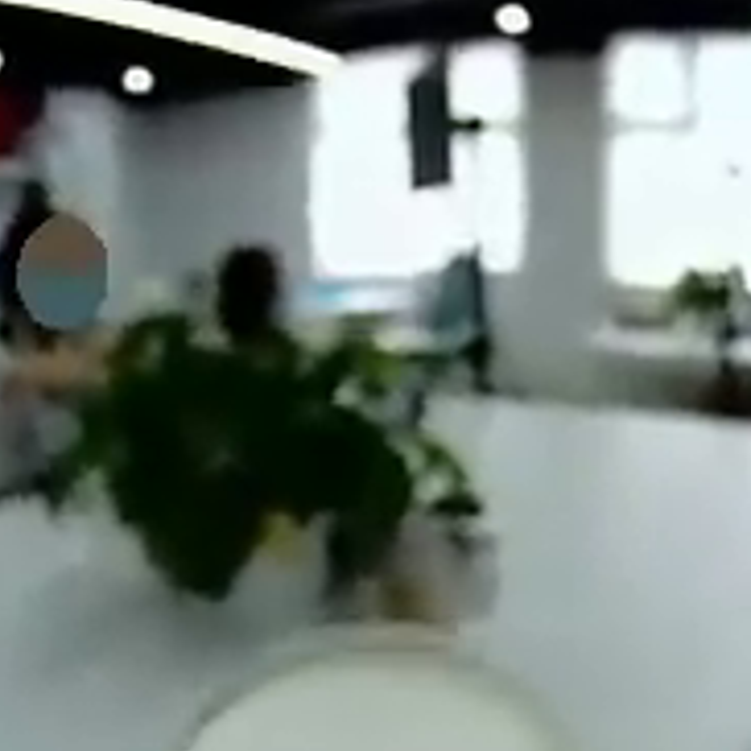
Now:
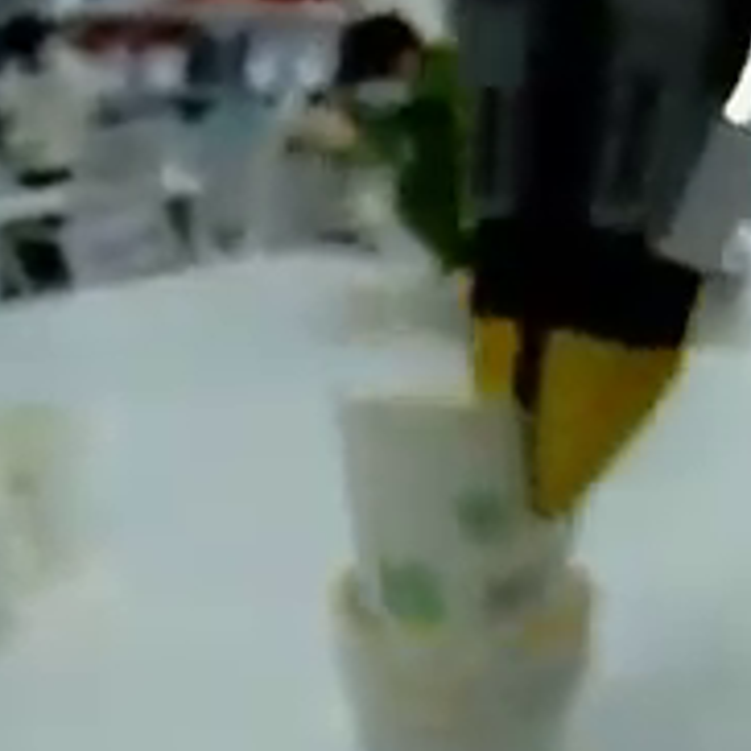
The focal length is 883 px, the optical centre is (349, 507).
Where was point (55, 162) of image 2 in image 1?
out of view
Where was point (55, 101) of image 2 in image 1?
out of view
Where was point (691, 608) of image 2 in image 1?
out of view
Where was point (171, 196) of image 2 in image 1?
out of view
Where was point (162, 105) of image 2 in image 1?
out of view
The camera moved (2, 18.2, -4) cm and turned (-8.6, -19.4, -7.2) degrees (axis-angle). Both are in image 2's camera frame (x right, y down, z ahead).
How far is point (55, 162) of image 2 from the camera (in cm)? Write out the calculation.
Same point in image 1: out of view, so can't triangulate
Depth ≈ 395.0 cm
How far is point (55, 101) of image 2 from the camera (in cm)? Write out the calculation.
Same point in image 1: out of view, so can't triangulate
Depth ≈ 388.8 cm
